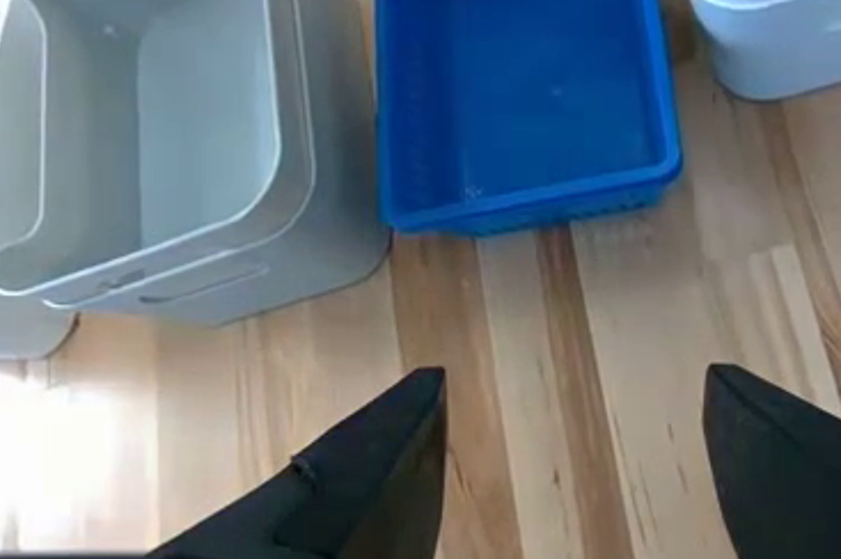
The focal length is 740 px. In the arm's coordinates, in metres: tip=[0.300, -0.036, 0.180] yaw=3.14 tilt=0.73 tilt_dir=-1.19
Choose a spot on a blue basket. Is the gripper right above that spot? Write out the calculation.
Blue basket: pixel (528, 131)
Spot straight below the gripper: (703, 472)
Error right in the picture ≈ -0.066 m
Error up in the picture ≈ 0.154 m
Picture right, in the arm's axes = (cos(yaw), sin(yaw)) = (cos(3.14), sin(3.14)) = (-1.000, 0.002)
Picture up, in the arm's axes = (-sin(yaw), cos(yaw)) = (-0.002, -1.000)
Move = error right × picture right + error up × picture up = -0.066 × (-1.000, 0.002) + 0.154 × (-0.002, -1.000) = (0.066, -0.154) m
Goal = tip + move = (0.300, -0.036) + (0.066, -0.154) = (0.366, -0.190) m
Distance to move = √(0.066² + (-0.154)²) = 0.168 m
Lined up (within 0.02 m)? 0.168 ≥ 0.02, so no
